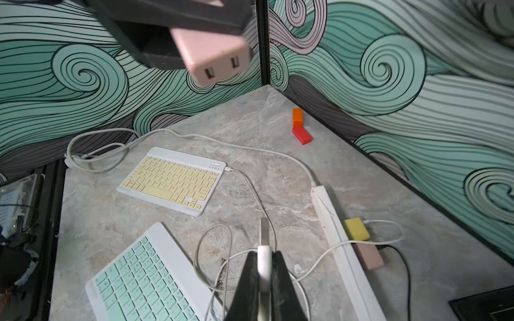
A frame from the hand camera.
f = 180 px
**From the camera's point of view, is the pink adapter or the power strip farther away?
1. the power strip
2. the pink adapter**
1

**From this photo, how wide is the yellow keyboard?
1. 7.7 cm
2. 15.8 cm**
2

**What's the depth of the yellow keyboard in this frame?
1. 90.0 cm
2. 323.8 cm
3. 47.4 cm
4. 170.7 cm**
3

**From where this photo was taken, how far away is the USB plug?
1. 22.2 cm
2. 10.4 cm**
2

